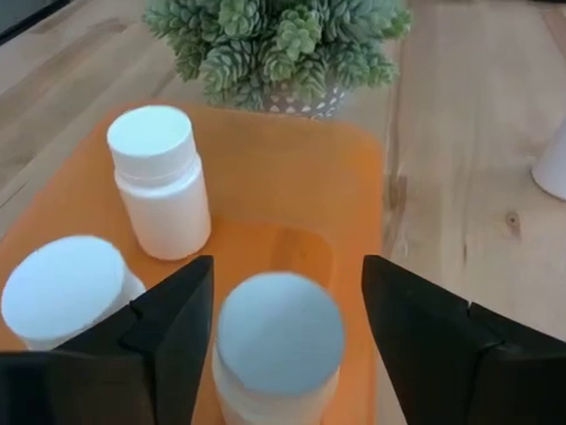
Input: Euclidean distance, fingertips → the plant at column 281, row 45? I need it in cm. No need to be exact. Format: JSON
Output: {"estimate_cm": 12}
